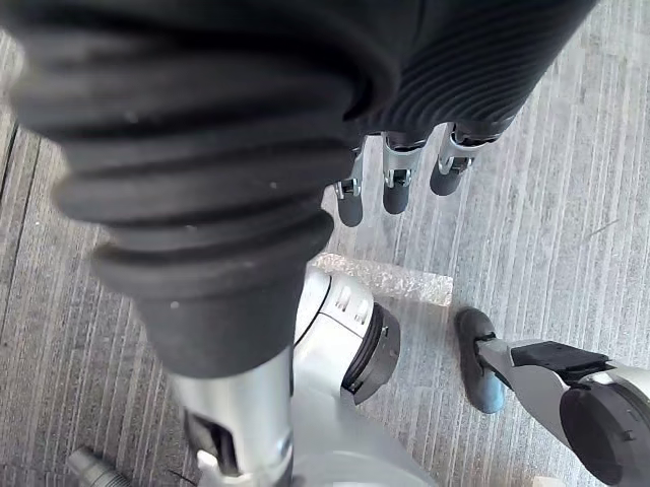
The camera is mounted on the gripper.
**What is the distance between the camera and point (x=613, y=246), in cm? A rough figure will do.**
About 60 cm from the camera.

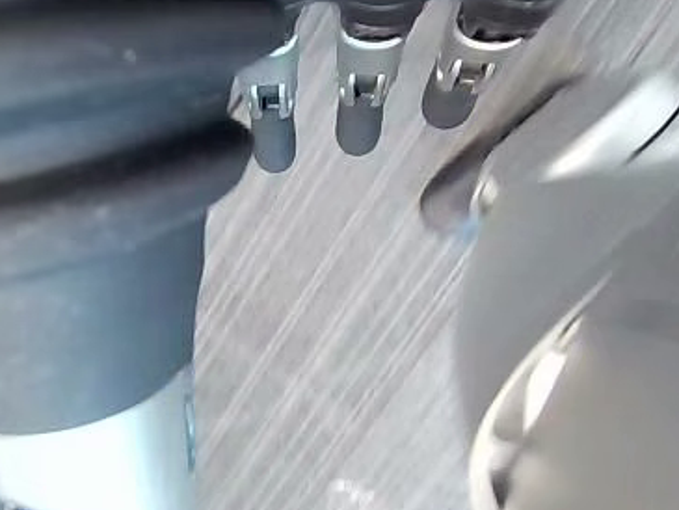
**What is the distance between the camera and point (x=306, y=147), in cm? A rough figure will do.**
About 64 cm from the camera.

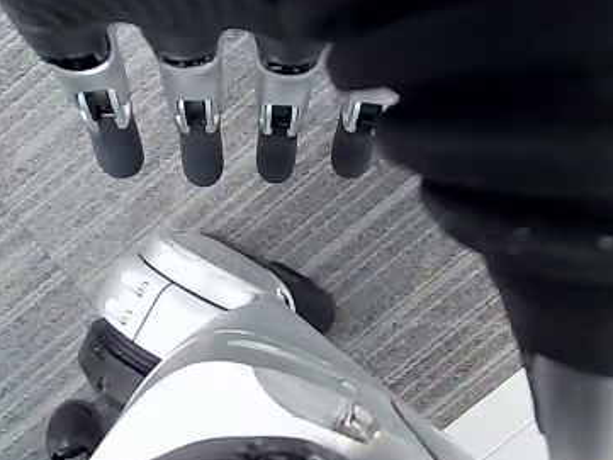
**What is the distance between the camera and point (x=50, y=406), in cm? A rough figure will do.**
About 54 cm from the camera.

